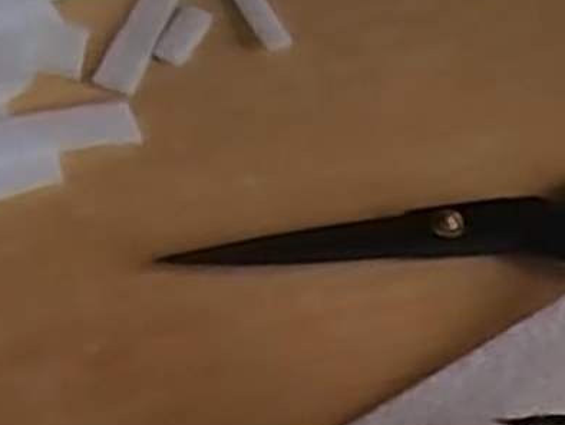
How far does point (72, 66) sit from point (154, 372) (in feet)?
0.501

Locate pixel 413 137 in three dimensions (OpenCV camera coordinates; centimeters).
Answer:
(5.9, -3.4, 50.0)

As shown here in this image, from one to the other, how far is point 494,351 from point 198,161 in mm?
155

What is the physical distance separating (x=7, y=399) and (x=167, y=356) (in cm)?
6.5

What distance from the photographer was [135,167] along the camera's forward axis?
1.623ft

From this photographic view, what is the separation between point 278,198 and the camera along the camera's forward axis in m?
0.482

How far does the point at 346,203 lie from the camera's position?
0.480m

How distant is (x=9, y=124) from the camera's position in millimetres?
490

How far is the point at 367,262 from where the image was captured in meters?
0.460

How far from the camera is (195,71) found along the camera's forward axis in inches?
20.64

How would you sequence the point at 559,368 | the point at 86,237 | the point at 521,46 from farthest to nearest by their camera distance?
the point at 521,46, the point at 86,237, the point at 559,368

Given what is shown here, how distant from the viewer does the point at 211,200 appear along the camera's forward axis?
1.589ft

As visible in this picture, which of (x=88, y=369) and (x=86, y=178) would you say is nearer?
(x=88, y=369)

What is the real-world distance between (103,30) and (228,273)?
15.3 cm

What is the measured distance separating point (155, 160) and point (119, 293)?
0.070m

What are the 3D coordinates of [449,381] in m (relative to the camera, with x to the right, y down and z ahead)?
(0.063, 0.063, 0.426)

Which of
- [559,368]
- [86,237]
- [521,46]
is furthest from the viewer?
[521,46]

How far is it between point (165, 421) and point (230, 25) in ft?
0.663

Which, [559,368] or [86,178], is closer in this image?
[559,368]

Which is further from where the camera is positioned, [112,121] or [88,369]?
[112,121]

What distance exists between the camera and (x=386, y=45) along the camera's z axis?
1.739 feet

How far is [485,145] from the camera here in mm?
500

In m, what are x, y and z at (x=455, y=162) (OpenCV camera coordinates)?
(0.076, -0.022, 0.494)
